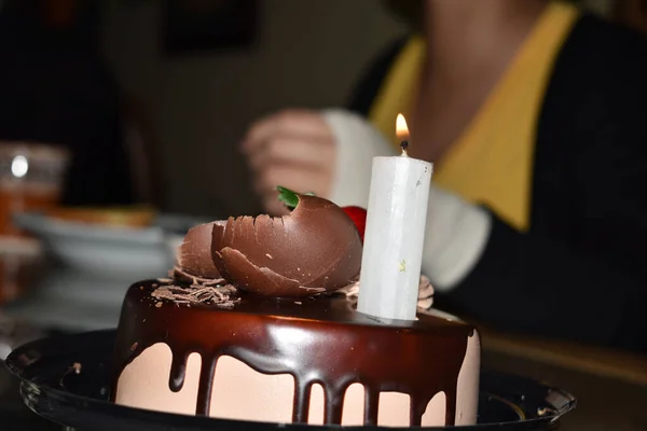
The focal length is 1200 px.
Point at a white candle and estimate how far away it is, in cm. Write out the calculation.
Location: (394, 236)
Opposite edges: (385, 318), (402, 117)
Apparent size = sqrt((402 - 385)^2 + (318 - 117)^2) = 202 px
Physical size: about 8.7 cm
Depth = focal length * physical size / apparent size = 1200 * 8.7 / 202 = 51.7 cm
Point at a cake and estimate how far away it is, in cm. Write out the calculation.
Location: (289, 334)
Opposite edges: (124, 308), (477, 363)
Apparent size = sqrt((477 - 124)^2 + (363 - 308)^2) = 357 px
Physical size: about 15.7 cm
Depth = focal length * physical size / apparent size = 1200 * 15.7 / 357 = 52.8 cm
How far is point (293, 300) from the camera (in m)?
0.55
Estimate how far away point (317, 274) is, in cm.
53.8
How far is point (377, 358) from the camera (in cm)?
51.5
